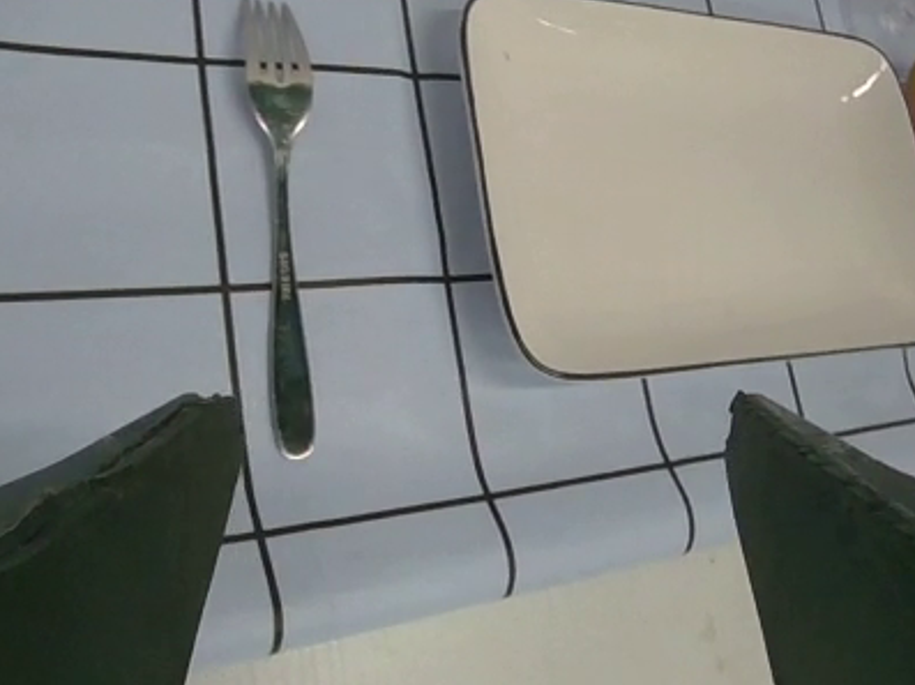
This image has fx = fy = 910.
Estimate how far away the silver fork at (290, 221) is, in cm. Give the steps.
True size ≈ 16.3 cm
Edges: (272, 3), (310, 454)
Size in pixels = √((310 − 272)² + (454 − 3)²) = 453 px
Distance from the camera = focal length × true size / size in pixels = 910 × 16.3 / 453 = 32.7 cm
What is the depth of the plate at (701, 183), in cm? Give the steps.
True size ≈ 15.3 cm
Edges: (688, 16), (728, 364)
Size in pixels = √((728 − 688)² + (364 − 16)²) = 350 px
Distance from the camera = focal length × true size / size in pixels = 910 × 15.3 / 350 = 39.8 cm
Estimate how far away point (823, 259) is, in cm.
42.3
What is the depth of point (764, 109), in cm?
42.5
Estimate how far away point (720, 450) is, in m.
0.376
